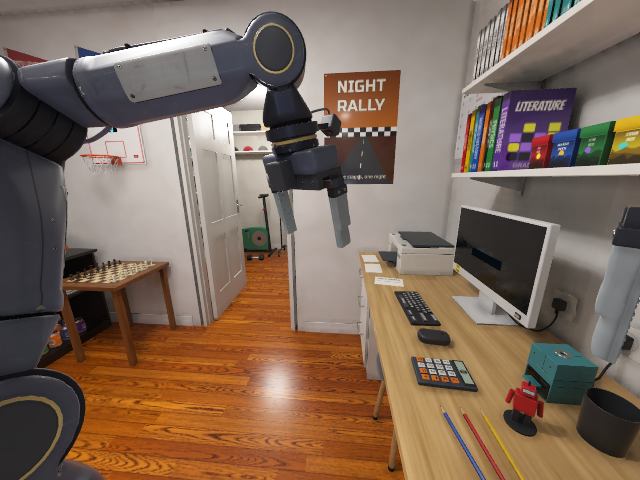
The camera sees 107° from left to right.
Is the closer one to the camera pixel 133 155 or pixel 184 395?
pixel 184 395

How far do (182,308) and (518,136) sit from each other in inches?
100.02

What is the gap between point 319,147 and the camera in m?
0.284

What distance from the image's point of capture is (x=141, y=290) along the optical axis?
214.0cm

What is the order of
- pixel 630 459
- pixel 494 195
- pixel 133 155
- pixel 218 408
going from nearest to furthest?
pixel 630 459 → pixel 494 195 → pixel 218 408 → pixel 133 155

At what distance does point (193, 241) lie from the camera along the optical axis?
6.469 feet

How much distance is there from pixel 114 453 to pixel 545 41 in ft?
7.676

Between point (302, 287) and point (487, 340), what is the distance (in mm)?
1374

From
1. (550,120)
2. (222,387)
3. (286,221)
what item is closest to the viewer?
(286,221)

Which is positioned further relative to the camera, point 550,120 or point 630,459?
point 550,120

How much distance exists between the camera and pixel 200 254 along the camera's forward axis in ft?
6.671

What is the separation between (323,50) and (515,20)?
3.691ft

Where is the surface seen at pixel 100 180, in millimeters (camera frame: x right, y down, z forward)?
(-1778, -482, 1914)

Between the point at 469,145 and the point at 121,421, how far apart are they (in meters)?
2.273

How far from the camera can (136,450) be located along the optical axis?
3.850 feet

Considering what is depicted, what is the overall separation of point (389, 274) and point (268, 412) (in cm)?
105.9

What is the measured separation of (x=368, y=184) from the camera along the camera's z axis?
68.06 inches

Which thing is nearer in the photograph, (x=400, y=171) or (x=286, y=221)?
(x=286, y=221)

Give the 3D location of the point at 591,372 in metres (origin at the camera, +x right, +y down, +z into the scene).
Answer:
(0.642, 0.313, 0.559)

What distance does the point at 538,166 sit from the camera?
2.325 feet

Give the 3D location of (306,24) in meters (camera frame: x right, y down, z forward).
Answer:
(-0.087, -1.385, 1.519)

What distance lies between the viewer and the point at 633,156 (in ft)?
1.570

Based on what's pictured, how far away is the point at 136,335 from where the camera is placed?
2046mm
